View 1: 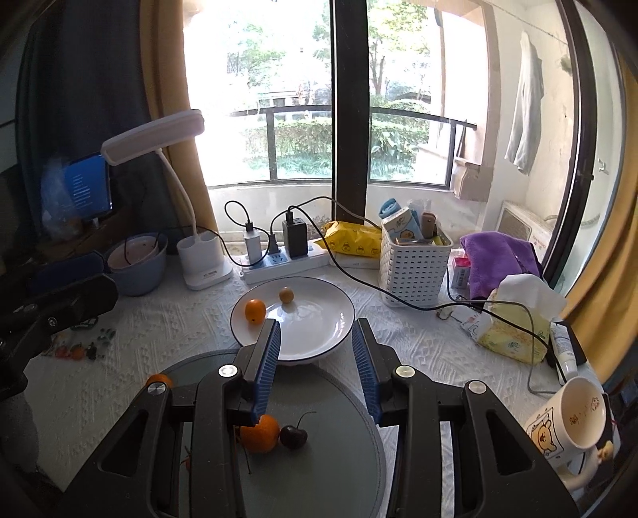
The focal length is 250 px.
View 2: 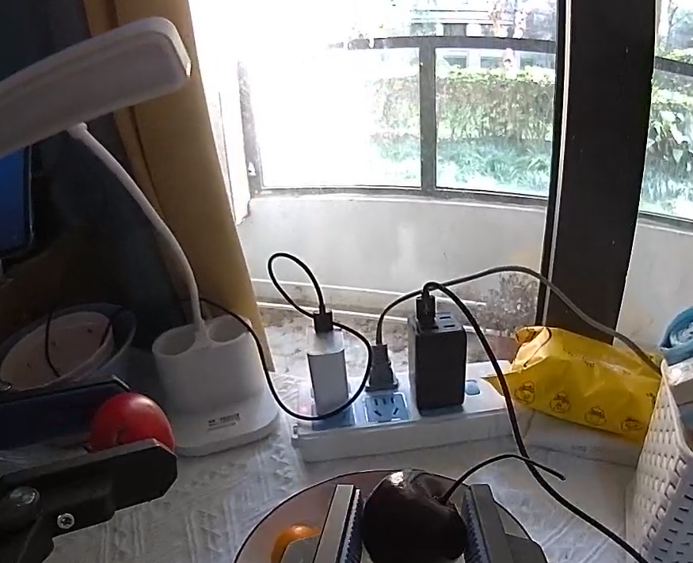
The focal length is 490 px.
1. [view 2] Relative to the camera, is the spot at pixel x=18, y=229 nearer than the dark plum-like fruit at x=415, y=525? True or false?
false
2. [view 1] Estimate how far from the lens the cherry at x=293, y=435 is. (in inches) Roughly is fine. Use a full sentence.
The camera sees the cherry at x=293, y=435 at a depth of 8 in.
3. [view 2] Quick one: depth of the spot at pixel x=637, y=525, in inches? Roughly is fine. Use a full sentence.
The spot at pixel x=637, y=525 has a depth from the camera of 9 in.
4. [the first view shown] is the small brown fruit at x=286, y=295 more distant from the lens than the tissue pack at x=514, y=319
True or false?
true
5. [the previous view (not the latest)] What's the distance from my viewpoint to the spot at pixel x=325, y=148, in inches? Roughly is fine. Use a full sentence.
Measured from the camera, the spot at pixel x=325, y=148 is 67 in away.
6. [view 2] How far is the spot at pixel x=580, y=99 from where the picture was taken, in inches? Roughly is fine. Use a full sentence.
Along the camera's viewing axis, the spot at pixel x=580, y=99 is 13 in out.
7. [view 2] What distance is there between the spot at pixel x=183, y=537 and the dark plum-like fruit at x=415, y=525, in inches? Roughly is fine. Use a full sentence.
The distance from the spot at pixel x=183, y=537 to the dark plum-like fruit at x=415, y=525 is 11 in.
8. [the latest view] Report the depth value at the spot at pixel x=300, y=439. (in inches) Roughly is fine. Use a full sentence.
The spot at pixel x=300, y=439 is at a depth of 14 in.
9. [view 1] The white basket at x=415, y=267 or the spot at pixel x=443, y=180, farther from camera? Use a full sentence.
Of the white basket at x=415, y=267 and the spot at pixel x=443, y=180, the more remote from the camera is the spot at pixel x=443, y=180.
